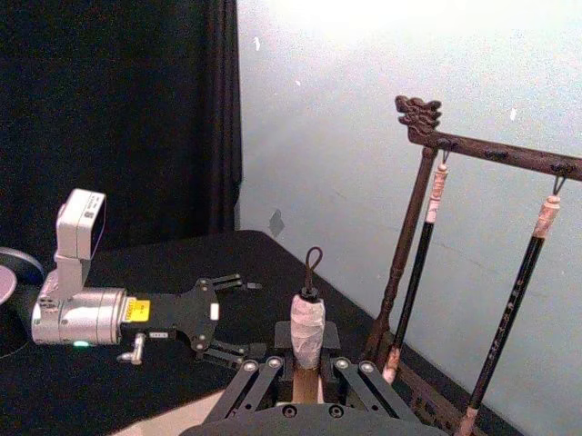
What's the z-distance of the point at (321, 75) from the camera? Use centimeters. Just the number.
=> 65
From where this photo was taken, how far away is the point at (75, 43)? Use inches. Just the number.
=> 29
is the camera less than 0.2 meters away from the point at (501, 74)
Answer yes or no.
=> No.
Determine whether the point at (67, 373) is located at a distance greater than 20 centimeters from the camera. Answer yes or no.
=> Yes.
